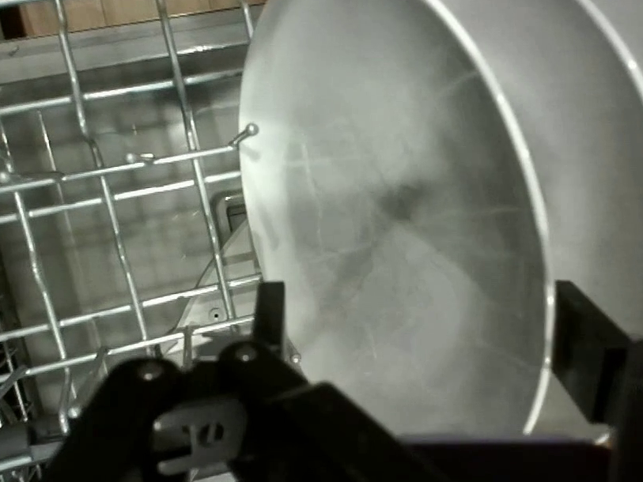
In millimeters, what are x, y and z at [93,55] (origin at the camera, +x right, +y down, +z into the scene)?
(-256, -208, 652)

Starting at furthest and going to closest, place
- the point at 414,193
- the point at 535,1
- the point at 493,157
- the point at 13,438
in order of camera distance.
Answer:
the point at 13,438 → the point at 414,193 → the point at 535,1 → the point at 493,157

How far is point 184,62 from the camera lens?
677 millimetres

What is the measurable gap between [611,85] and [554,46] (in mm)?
21

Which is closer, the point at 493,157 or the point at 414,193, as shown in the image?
the point at 493,157

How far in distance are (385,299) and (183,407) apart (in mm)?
129

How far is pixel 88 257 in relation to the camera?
697 millimetres

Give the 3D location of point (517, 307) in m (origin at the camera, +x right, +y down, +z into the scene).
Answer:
(0.053, 0.018, 0.156)

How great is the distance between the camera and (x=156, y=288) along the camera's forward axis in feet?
2.359

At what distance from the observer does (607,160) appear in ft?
0.547

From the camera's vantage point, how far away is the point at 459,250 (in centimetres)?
17.6

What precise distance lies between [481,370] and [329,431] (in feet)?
0.339

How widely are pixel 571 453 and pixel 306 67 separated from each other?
0.172 m

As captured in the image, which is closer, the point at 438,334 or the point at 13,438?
the point at 438,334

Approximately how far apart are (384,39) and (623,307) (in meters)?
0.107

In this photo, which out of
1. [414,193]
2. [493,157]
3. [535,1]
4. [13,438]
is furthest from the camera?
[13,438]

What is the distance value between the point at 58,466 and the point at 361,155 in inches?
6.06

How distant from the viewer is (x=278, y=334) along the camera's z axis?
0.431 feet

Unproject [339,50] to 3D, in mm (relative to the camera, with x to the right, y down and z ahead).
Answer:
(6, -66, 203)

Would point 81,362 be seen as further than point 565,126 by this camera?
Yes

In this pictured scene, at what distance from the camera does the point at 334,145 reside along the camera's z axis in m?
0.230

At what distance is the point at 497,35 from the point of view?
18.5cm

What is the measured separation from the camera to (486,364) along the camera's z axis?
176 mm
